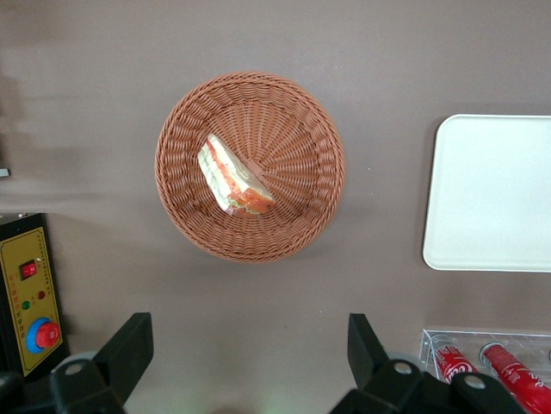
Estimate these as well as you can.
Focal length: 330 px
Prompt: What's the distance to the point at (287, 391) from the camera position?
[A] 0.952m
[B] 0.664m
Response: [B]

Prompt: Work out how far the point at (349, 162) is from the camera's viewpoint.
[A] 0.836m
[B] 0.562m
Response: [B]

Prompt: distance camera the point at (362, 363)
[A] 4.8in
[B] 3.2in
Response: [A]

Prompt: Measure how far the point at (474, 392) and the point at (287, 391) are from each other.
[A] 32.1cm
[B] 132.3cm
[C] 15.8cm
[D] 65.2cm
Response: [D]

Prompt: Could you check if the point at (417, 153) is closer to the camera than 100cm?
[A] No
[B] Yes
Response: [B]

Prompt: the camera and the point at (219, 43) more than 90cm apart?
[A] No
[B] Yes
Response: [A]

